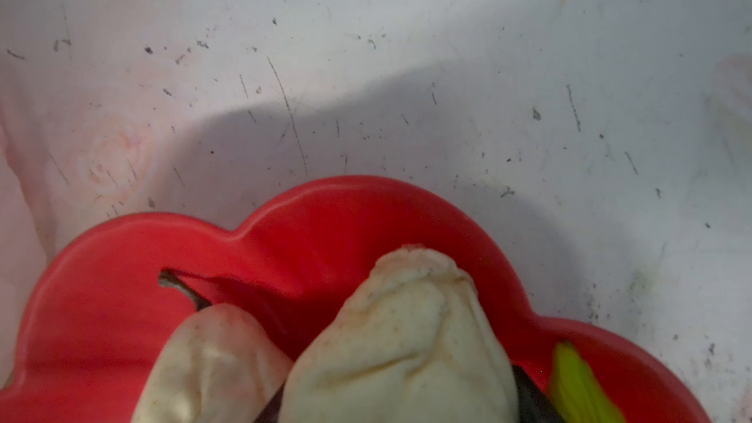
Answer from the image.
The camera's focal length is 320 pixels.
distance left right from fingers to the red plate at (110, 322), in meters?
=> 0.102 meters to the left
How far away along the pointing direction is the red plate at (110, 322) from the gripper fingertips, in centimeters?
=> 1.9 centimeters
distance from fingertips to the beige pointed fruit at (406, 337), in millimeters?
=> 34 millimeters
